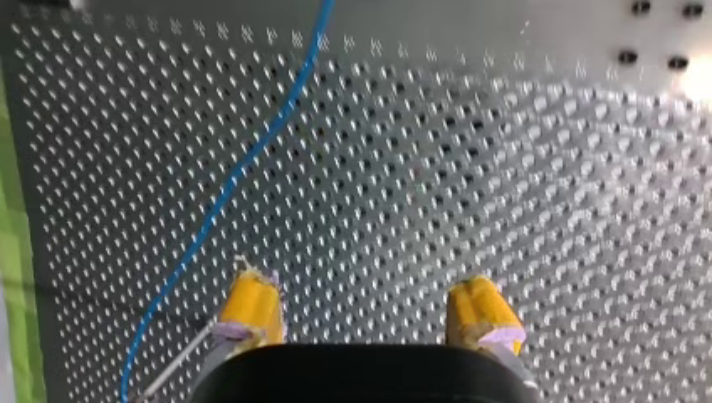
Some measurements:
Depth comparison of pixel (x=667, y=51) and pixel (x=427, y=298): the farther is pixel (x=427, y=298).
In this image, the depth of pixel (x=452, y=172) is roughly 381 mm.
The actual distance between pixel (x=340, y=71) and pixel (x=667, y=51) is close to 217 mm.
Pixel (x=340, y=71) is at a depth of 376 mm.
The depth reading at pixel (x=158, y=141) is 433 mm.
